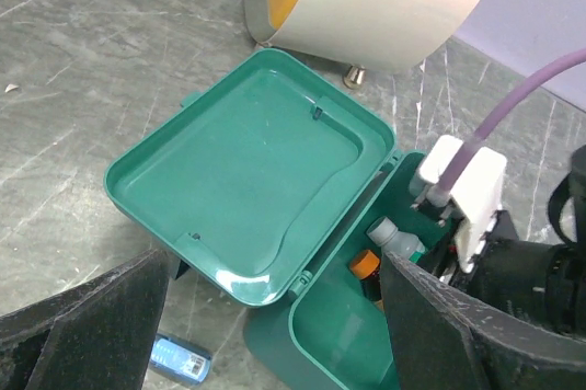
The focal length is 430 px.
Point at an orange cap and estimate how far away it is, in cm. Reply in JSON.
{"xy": [365, 263], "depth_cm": 42.7}
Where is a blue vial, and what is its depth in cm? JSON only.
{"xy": [183, 362], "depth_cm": 35.4}
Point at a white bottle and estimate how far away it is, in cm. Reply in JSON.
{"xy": [382, 232], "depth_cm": 45.0}
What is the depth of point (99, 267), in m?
0.364
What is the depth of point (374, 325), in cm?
44.6
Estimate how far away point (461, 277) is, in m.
0.284
